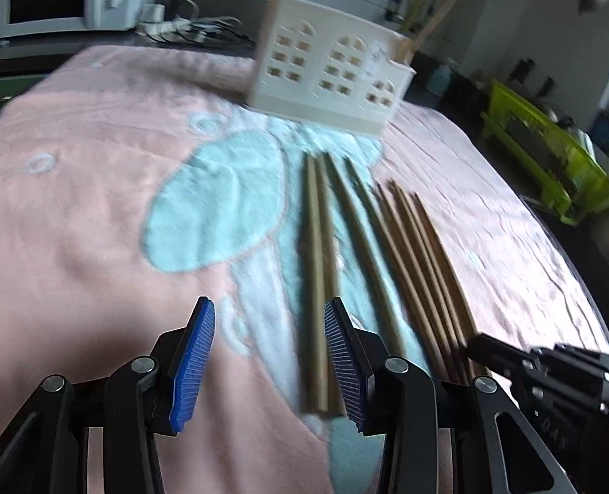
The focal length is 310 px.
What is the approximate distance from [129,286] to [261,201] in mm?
118

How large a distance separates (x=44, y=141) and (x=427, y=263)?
349 mm

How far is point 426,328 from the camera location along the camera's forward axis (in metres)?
0.195

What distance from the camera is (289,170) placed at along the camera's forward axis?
0.893 feet

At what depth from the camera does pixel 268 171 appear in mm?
262

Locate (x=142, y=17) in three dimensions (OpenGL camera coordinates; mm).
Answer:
(-389, 572, -542)

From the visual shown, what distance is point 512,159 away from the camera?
70.3cm

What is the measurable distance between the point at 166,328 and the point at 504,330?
26.1cm

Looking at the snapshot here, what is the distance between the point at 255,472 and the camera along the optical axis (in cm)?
11.1

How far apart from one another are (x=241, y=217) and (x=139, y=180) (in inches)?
3.23

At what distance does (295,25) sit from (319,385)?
32.7 cm

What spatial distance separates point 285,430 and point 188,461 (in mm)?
48

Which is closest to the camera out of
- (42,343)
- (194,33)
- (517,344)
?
(42,343)

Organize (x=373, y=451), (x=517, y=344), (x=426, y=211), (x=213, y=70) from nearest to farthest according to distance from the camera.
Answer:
(x=373, y=451) < (x=517, y=344) < (x=426, y=211) < (x=213, y=70)

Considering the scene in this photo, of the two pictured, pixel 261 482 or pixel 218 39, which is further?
pixel 218 39

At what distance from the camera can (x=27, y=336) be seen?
0.105 meters

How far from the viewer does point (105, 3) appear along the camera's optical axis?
440mm

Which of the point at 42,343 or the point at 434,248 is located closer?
the point at 42,343

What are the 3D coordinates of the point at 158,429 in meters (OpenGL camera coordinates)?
(-0.035, -0.047, -0.063)

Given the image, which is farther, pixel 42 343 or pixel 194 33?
pixel 194 33

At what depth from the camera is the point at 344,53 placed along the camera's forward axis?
298 millimetres

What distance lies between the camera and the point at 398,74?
32.8 cm

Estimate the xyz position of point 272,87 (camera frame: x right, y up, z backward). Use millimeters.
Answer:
(-34, 183, -323)
